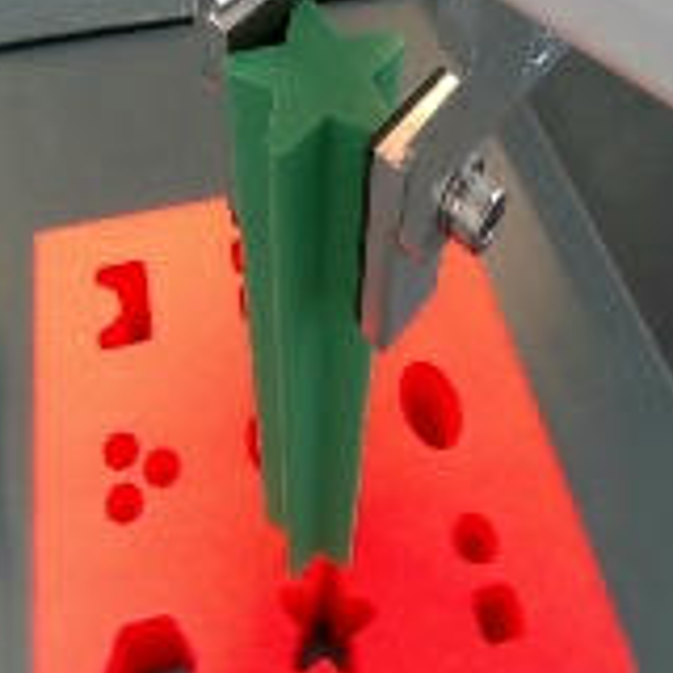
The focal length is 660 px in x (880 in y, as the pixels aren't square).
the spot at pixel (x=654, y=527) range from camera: 34.8 cm
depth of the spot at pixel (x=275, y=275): 13.4 cm
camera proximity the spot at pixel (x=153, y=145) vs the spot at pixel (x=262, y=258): The spot at pixel (x=262, y=258)
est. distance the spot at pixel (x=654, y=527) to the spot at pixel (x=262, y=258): 28.3 cm
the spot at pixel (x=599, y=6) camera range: 7.2 cm
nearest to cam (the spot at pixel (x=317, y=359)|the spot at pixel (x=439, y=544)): The spot at pixel (x=317, y=359)
